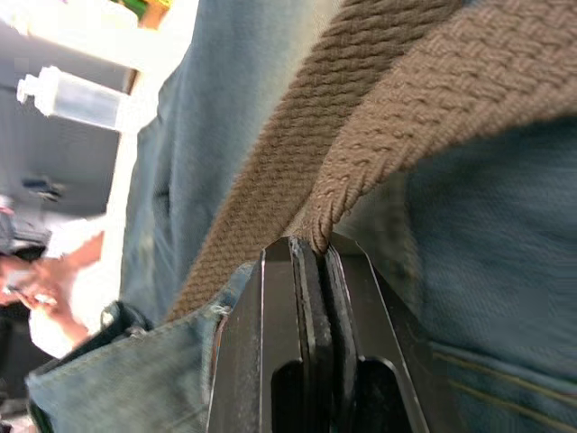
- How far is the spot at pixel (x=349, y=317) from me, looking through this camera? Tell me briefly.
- Estimated at 2.4 inches.
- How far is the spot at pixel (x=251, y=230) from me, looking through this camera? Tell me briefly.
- Estimated at 5.4 inches.
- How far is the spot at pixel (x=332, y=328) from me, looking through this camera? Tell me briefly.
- Estimated at 2.5 inches.
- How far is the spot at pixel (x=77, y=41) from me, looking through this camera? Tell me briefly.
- Estimated at 19.8 inches.
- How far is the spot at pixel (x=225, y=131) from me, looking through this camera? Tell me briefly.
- Estimated at 7.2 inches.
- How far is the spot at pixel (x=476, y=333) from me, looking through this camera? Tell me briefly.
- Estimated at 3.2 inches.
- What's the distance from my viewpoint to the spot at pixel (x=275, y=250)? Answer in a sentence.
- It's about 3.0 inches away.
